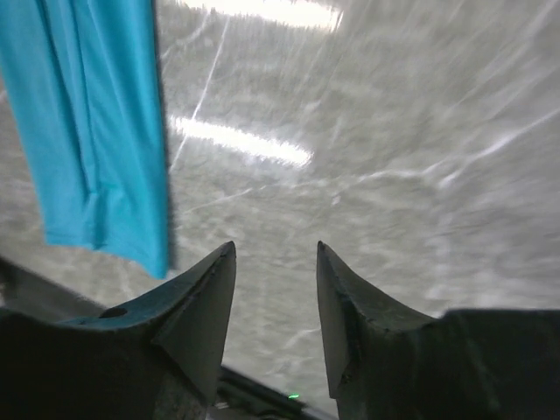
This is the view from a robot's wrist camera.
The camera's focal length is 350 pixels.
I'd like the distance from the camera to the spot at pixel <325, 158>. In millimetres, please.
Its depth is about 295 mm.
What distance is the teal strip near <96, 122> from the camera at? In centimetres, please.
Roughly 36.5 cm from the viewpoint.
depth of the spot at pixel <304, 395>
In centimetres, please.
About 42.3 cm.
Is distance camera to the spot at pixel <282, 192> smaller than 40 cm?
Yes.
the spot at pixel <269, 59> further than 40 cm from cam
No.
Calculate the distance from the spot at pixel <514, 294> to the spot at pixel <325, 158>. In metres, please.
The distance is about 0.192 m.
